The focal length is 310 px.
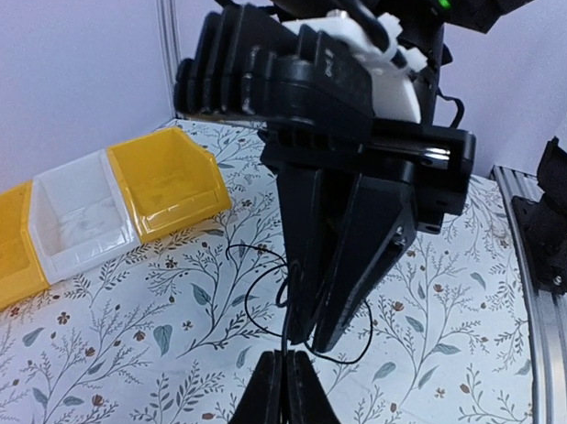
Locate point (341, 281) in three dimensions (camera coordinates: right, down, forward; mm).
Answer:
(23, 28, 121)

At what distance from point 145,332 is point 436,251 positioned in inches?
13.31

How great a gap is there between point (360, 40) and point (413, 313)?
28.4 cm

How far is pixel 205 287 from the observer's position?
31.6 cm

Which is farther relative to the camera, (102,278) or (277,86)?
(102,278)

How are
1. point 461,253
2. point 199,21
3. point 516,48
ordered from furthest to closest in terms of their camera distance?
point 199,21
point 516,48
point 461,253

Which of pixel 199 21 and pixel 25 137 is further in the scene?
pixel 199 21

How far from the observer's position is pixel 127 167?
0.43m

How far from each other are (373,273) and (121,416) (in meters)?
0.23

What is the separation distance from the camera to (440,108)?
0.50 meters

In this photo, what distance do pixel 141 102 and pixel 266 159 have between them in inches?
24.13

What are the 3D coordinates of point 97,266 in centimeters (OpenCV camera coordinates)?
(-22.5, 6.7, 33.1)

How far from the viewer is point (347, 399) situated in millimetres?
221

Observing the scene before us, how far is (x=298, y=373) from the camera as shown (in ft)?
0.26

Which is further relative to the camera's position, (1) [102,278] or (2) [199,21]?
(2) [199,21]

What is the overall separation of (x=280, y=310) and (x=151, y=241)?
0.19 metres

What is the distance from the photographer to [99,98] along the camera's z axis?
0.51 m

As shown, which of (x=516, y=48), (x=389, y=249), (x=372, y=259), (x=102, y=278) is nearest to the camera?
(x=372, y=259)

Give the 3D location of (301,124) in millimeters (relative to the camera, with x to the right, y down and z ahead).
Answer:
(4, -18, 62)

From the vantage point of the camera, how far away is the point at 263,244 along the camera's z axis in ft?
1.21

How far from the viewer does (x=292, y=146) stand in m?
0.14

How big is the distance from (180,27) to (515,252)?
0.78m

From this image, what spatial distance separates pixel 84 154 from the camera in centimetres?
51.6
